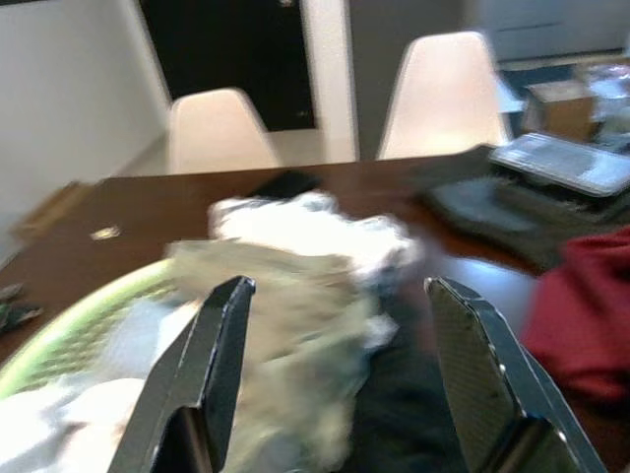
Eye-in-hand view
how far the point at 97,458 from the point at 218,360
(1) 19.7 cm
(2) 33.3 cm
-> 1
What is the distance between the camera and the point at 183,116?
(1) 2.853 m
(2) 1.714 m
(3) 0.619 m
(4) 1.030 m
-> 4
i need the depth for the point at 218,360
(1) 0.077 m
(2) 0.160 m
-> 1
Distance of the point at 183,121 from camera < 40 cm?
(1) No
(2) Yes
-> 1
